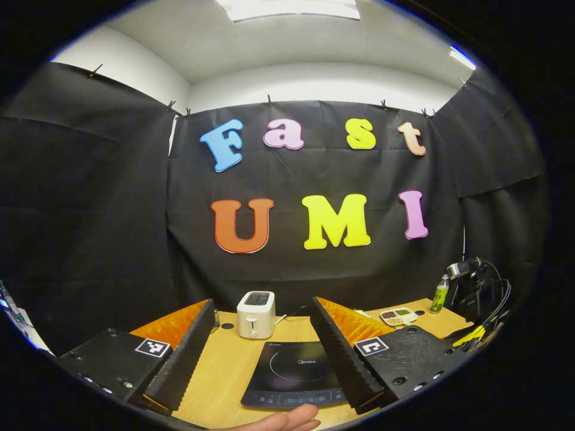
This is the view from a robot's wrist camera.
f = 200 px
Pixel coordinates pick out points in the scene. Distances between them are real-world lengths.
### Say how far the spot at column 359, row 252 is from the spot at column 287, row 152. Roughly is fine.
Approx. 27 inches

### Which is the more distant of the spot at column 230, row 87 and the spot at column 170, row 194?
The spot at column 230, row 87

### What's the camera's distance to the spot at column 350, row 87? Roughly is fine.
Approx. 61 inches

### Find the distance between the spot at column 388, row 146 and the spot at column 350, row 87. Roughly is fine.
Approx. 49 inches

